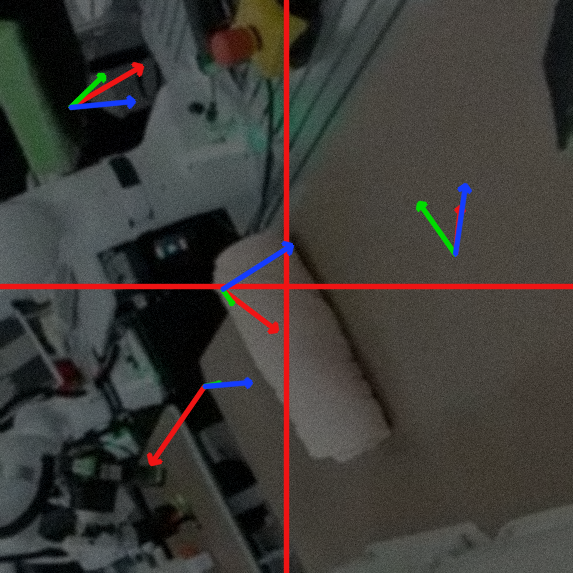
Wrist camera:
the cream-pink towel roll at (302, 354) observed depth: 72.6 centimetres.
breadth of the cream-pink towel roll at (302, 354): 8.2 centimetres.
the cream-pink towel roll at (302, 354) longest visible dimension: 21.1 centimetres.
